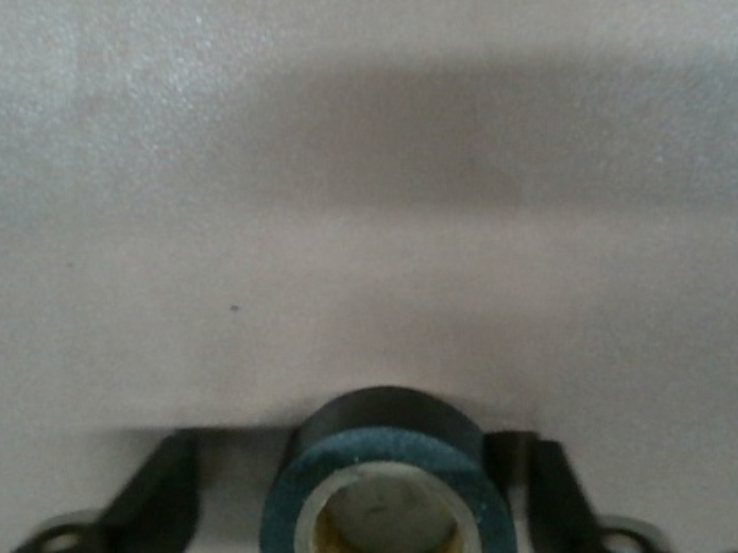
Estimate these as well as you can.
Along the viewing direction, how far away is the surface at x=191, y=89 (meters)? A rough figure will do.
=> It's 0.14 meters away.
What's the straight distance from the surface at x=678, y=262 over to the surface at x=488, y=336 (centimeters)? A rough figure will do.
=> It comes to 4 centimeters.
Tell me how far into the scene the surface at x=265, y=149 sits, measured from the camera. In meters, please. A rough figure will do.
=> 0.14 meters or so.
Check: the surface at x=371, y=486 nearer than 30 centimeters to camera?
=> yep
